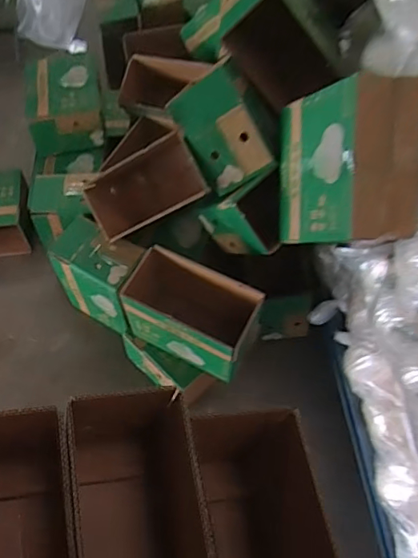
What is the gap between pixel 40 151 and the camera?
153.4cm

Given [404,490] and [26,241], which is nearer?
[404,490]

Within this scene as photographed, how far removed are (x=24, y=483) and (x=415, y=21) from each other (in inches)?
40.35

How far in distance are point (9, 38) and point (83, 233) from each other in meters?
1.179

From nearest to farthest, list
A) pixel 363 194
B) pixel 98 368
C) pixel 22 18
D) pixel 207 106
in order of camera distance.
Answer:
pixel 363 194
pixel 207 106
pixel 98 368
pixel 22 18

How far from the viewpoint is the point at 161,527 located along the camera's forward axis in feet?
2.265

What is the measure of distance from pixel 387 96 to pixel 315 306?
1.658 feet

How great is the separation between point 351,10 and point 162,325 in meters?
0.839

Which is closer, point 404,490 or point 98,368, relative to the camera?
point 404,490

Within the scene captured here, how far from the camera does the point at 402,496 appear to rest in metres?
0.996

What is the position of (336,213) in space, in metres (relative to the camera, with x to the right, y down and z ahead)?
(0.220, -0.109, 0.973)

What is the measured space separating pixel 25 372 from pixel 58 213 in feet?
1.469

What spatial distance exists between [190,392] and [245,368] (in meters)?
0.179

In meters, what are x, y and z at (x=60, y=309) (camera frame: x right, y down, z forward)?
(-0.444, 0.094, 1.468)

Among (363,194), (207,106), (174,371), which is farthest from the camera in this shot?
(174,371)

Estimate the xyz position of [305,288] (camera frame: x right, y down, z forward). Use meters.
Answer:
(0.228, 0.030, 1.303)

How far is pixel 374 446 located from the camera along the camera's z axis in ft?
3.532

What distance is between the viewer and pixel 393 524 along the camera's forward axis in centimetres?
100.0

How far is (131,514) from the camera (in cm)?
70.9

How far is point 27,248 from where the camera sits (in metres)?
1.523

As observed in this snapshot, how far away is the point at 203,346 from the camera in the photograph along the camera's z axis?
1.082m

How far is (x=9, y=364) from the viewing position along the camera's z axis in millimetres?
1365

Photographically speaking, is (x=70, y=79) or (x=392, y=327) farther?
(x=70, y=79)
